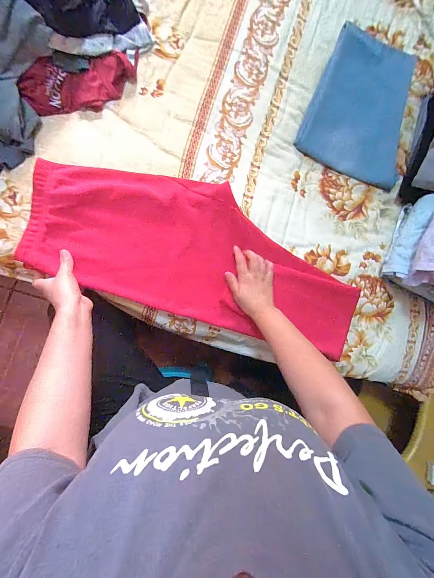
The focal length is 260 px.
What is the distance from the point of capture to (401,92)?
612 mm

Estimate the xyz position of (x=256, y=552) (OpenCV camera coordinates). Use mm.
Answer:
(27, 185, 184)

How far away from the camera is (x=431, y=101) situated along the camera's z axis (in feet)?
2.164

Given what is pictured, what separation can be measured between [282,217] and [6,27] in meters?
0.567

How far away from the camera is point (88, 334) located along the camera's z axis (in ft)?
1.359

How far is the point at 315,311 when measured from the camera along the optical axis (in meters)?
0.554

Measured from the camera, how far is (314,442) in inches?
10.97

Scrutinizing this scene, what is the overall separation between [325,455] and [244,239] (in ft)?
1.283

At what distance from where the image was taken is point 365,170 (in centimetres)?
62.4

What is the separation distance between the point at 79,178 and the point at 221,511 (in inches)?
20.43

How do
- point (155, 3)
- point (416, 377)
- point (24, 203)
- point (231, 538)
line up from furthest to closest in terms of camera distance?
1. point (416, 377)
2. point (155, 3)
3. point (24, 203)
4. point (231, 538)

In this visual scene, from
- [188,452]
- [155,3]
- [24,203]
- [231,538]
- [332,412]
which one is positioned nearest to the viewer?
[231,538]

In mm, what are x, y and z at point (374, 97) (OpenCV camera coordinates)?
(368, -448, 602)

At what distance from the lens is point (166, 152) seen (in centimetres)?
53.2

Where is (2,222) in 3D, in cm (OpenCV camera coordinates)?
(-38.6, -12.0, 46.3)

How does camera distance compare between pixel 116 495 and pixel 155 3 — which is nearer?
pixel 116 495

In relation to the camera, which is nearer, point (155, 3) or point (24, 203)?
point (24, 203)

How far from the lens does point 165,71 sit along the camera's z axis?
0.547m

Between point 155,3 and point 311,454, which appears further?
point 155,3

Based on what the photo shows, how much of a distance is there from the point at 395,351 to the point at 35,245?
0.790m

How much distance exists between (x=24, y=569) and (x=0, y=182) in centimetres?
54.2

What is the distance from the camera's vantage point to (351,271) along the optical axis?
0.605m

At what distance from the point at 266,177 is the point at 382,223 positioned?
313 millimetres
